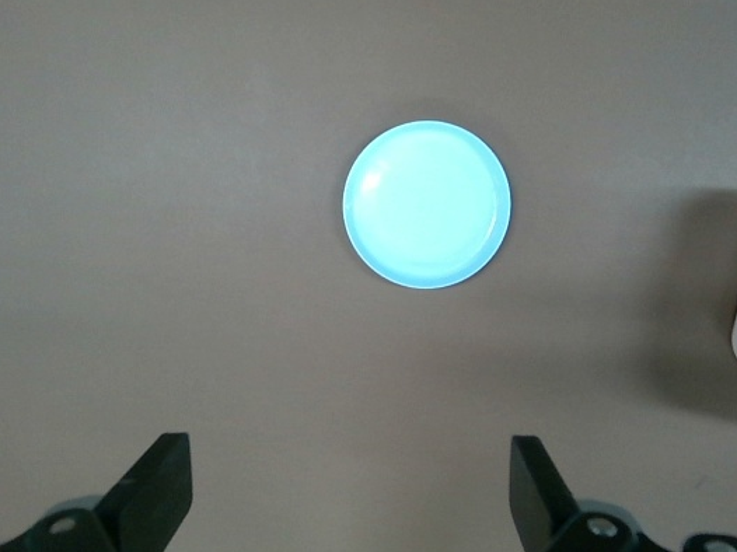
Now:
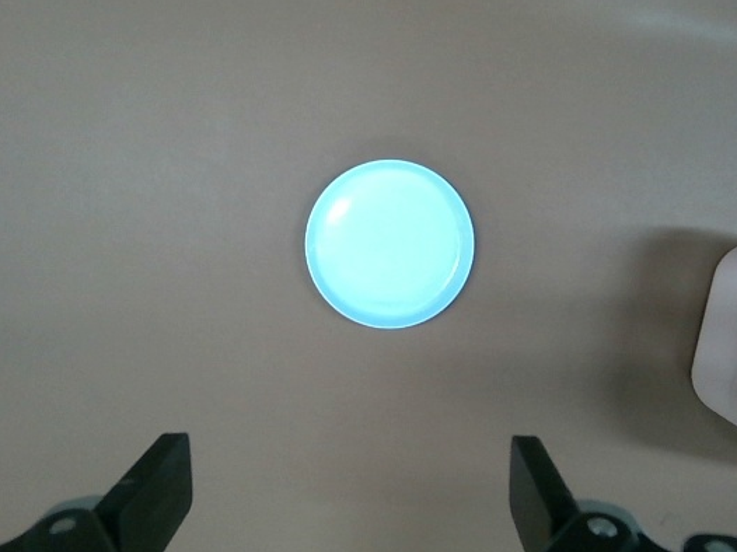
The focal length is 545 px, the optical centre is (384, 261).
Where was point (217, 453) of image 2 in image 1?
[258, 407]
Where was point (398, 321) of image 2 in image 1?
[434, 281]
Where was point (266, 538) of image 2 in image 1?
[305, 490]
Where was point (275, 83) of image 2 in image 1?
[313, 45]
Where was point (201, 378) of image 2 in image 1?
[242, 336]
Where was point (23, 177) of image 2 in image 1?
[73, 141]
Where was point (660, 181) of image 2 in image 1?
[704, 141]
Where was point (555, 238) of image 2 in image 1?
[593, 200]
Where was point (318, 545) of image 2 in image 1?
[355, 498]
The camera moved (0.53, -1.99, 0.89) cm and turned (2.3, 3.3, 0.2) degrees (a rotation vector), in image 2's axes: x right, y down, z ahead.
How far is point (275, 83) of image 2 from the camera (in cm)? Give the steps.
Same point in image 1: (313, 45)
Lens distortion: small
Without the rotation = (313, 45) rotated by (-2.3, -3.3, -0.2) degrees = (281, 68)
Parallax in y = 68 - 83 = -15 px
Pixels from centre = 68 - 261 = -193 px
Depth = (focal length * move down - pixels from centre * move ahead) / parallax = (545 * (-1.99) - (-193) * 0.89) / (-15) = (-1084.55 - (-171.77)) / (-15) = -912.78 / (-15) = 60.9 cm
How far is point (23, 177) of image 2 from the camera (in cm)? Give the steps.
Same point in image 1: (73, 141)
Lens distortion: small
Without the rotation = (73, 141) rotated by (-2.3, -3.3, -0.2) degrees = (32, 161)
Parallax in y = 161 - 177 = -16 px
Pixels from centre = 161 - 261 = -100 px
Depth = (focal length * move down - pixels from centre * move ahead) / parallax = (545 * (-1.99) - (-100) * 0.89) / (-16) = (-1084.55 - (-89)) / (-16) = -995.55 / (-16) = 62.2 cm
